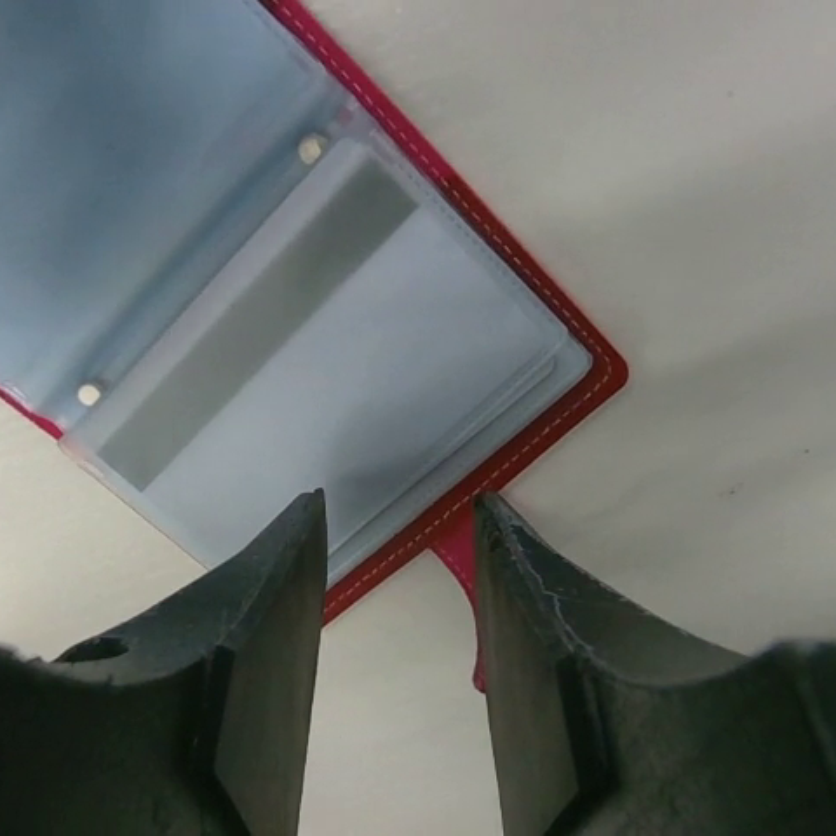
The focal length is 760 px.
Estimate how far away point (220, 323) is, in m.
0.151
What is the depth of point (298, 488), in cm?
16.4
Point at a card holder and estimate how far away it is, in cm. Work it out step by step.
Position in the image: (242, 296)
Endpoints: (30, 414), (381, 96)
Apparent size = sqrt((381 - 30)^2 + (414 - 96)^2) = 474 px
True size: about 10.0 cm
Distance = focal length * true size / apparent size = 760 * 10.0 / 474 = 16.0 cm
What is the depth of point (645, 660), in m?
0.069
